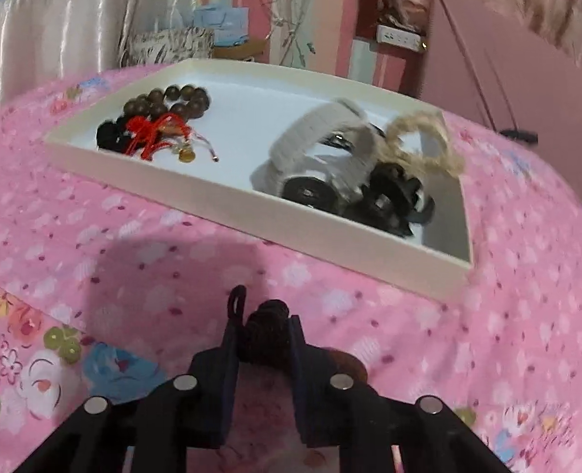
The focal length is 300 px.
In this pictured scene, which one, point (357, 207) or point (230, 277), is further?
point (357, 207)

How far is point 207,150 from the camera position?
0.228m

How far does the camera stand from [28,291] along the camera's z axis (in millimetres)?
121

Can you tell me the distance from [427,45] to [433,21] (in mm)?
86

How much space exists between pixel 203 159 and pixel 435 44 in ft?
2.832

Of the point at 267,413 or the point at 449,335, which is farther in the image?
the point at 449,335

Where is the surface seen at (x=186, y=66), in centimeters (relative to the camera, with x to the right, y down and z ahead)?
(-13.4, -23.2, 33.6)

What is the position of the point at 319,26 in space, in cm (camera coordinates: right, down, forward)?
(11.6, -71.1, 82.5)

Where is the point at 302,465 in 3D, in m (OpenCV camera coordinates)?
(0.007, 0.087, 0.090)

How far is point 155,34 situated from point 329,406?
2.717ft

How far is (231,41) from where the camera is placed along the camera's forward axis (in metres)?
0.775

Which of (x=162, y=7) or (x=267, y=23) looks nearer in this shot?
(x=162, y=7)

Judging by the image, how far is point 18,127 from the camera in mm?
254

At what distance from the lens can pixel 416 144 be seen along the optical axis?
0.281 metres

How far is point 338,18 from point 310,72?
0.740 metres

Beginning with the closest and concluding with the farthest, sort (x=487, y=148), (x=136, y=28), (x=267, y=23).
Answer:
(x=487, y=148)
(x=136, y=28)
(x=267, y=23)

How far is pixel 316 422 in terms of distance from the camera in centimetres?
6.5

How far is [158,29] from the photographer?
2.242 ft

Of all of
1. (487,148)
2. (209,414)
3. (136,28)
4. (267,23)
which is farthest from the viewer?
(267,23)

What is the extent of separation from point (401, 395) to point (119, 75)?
0.524 m

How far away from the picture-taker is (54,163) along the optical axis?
19.8 centimetres

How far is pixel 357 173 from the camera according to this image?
17.7cm

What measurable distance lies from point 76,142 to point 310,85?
26.1 cm
